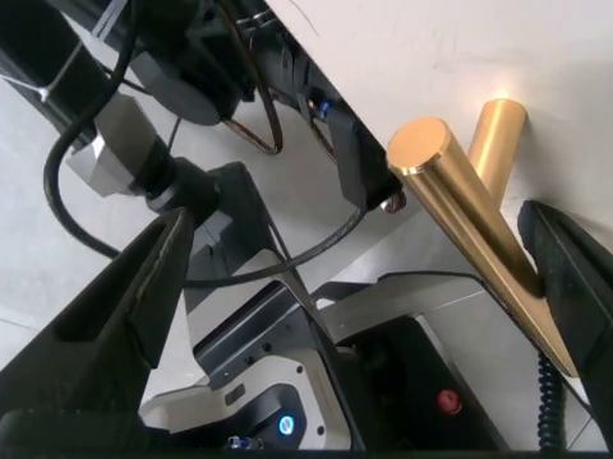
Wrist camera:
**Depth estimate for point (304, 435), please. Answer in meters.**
about 0.440 meters

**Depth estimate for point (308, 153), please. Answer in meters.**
about 0.771 meters

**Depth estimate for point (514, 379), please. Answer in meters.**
about 0.593 meters

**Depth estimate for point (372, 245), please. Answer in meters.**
about 0.950 meters

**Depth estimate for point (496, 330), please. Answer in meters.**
about 0.636 meters

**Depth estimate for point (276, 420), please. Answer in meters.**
about 0.460 meters

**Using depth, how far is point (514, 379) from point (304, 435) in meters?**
about 0.343 meters

